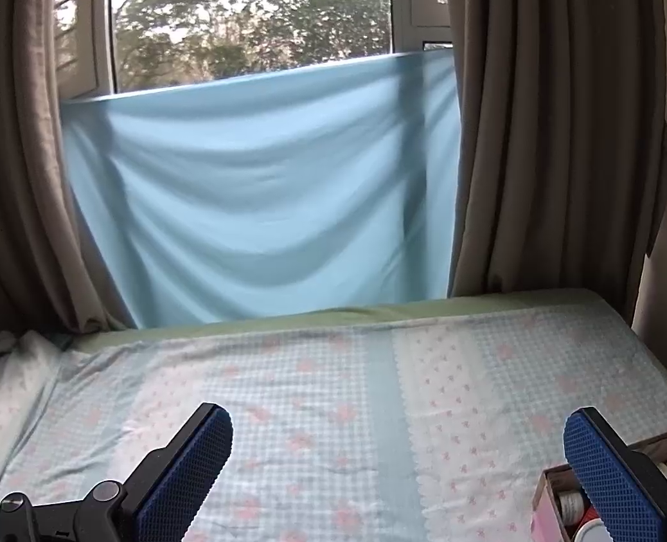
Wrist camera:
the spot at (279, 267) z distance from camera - 1.167 metres
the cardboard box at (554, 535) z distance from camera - 0.347 metres
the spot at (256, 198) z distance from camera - 1.090 metres
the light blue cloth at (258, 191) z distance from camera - 1.081 metres
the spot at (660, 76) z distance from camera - 0.603 metres
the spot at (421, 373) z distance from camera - 0.761 metres
